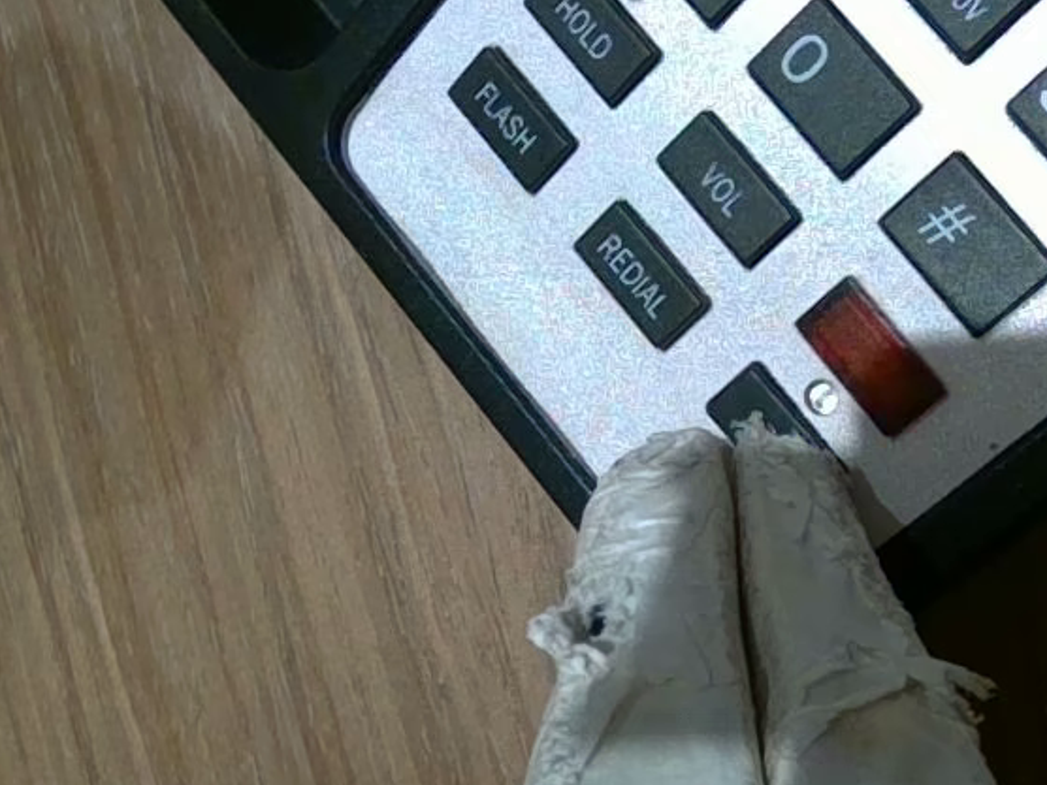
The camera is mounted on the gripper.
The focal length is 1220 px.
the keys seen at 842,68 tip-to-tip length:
1.5 centimeters.
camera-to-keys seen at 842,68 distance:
11.5 centimeters.
